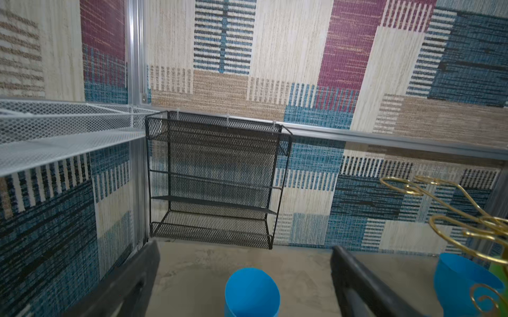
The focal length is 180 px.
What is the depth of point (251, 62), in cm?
50.1
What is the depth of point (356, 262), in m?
0.076
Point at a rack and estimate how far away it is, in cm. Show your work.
Pixel: (219, 160)
Endpoints: (148, 171), (284, 186)
Span in the image = √((284 - 148)² + (186 - 171)²) = 137 px
Real span ≈ 43.5 cm
Distance = focal length × real span / span in the image = 180 × 43.5 / 137 = 57.2 cm
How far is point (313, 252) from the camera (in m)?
0.595
